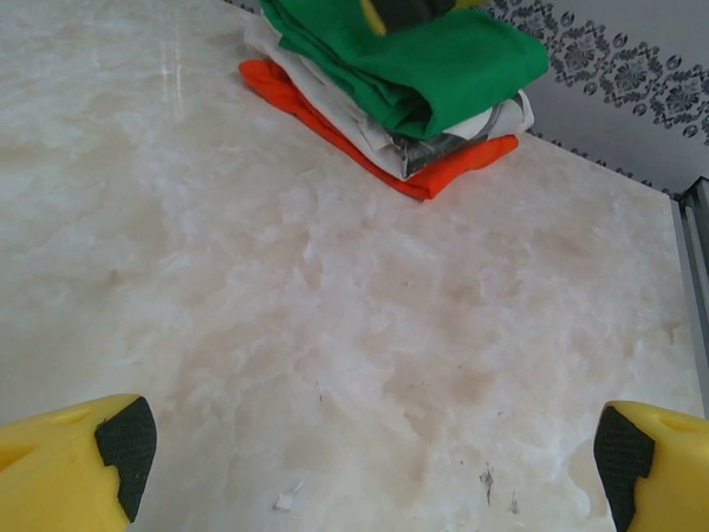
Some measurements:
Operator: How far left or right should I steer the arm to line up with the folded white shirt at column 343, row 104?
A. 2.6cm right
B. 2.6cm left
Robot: B
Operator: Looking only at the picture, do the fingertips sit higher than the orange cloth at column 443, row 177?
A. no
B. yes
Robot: A
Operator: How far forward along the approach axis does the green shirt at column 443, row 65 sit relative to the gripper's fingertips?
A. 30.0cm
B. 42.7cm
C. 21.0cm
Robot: A
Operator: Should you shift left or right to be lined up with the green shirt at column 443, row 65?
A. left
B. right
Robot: B
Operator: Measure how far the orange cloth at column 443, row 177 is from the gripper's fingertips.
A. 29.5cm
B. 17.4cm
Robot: A
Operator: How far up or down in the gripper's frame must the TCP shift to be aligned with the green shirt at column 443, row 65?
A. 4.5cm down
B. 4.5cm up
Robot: B
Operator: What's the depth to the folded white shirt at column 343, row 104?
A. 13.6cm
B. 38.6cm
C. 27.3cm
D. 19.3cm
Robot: B
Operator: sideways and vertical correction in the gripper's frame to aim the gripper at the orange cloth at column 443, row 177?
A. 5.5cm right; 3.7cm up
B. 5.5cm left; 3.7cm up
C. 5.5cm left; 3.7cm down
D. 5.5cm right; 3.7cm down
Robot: D
